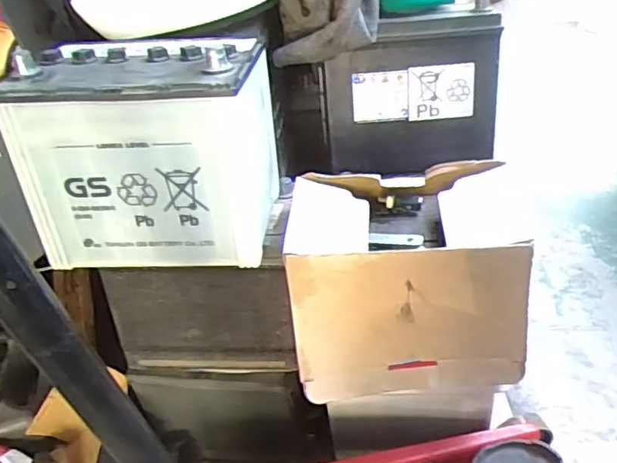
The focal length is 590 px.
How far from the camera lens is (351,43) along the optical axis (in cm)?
69.5

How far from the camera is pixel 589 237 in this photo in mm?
1200

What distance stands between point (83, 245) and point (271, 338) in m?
0.233

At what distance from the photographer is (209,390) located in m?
0.777

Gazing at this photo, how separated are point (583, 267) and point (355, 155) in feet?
2.003

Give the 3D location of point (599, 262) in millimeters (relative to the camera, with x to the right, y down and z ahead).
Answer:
(579, 62, 1141)

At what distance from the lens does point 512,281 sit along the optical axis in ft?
1.841

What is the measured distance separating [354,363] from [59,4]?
0.504m

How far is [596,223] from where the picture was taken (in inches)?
48.64

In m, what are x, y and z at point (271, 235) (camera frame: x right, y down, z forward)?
(-0.041, 0.004, 0.656)

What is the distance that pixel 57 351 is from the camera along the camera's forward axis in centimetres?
36.7

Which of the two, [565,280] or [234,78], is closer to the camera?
[234,78]

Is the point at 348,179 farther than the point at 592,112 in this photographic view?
No

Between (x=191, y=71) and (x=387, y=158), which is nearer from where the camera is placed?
(x=191, y=71)

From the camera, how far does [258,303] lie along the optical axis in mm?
669

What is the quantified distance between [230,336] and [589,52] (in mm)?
1959

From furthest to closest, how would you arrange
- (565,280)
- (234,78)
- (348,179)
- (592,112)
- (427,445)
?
(592,112) → (565,280) → (427,445) → (348,179) → (234,78)

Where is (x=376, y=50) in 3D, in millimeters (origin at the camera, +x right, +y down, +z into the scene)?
(85, -225, 724)

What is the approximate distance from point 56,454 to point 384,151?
2.059 feet

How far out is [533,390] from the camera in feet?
2.966

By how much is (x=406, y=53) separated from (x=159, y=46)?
1.000ft

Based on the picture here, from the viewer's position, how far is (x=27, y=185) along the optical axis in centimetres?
58.5

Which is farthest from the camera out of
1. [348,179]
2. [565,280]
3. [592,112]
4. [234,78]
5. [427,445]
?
[592,112]
